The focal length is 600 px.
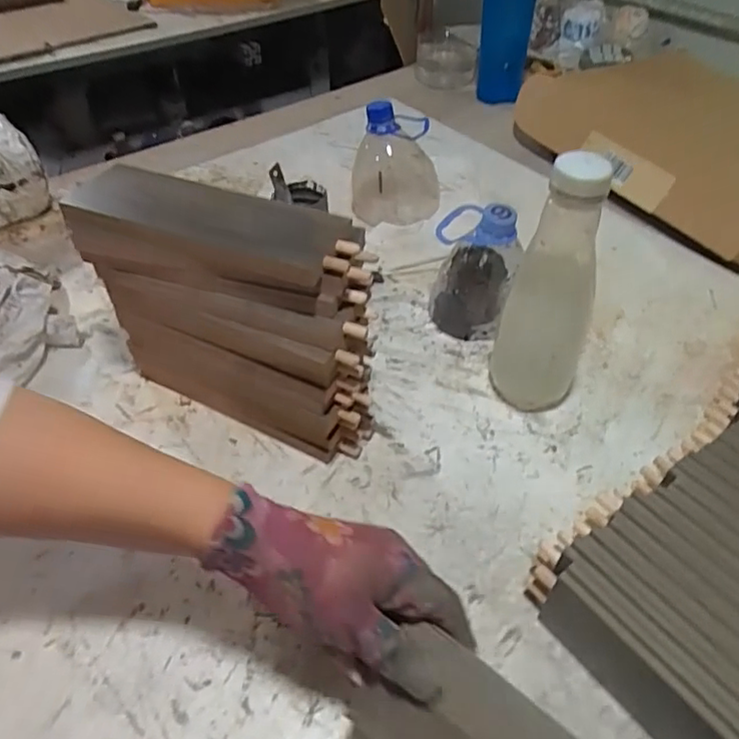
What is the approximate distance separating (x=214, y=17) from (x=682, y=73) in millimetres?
1305

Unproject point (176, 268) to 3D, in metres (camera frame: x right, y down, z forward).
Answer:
(-0.141, -0.074, 0.446)

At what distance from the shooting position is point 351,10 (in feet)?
5.328

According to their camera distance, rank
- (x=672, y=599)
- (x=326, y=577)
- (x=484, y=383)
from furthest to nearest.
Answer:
1. (x=484, y=383)
2. (x=672, y=599)
3. (x=326, y=577)

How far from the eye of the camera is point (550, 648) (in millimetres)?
407

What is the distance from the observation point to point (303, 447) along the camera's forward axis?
51.2cm

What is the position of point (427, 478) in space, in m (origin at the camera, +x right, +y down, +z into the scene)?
(0.048, 0.089, 0.498)

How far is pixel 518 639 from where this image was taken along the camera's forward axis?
41.3 centimetres

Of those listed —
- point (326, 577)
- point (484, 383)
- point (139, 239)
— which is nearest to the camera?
point (326, 577)

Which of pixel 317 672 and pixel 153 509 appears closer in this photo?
pixel 153 509

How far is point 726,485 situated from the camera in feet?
1.350

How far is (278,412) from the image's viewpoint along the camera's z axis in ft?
1.637

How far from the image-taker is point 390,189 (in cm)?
79.0

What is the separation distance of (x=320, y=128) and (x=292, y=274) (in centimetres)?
69.0

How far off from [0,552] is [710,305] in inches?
27.15

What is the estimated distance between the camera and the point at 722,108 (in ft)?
2.775

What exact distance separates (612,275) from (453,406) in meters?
0.274

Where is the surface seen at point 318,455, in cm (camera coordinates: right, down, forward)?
(-4.2, 7.1, 50.8)

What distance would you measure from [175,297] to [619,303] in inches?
17.89

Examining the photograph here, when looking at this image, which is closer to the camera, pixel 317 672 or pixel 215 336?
pixel 317 672

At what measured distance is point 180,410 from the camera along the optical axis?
0.556 metres

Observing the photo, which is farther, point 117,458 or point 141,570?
point 141,570

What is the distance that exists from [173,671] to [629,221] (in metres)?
0.678
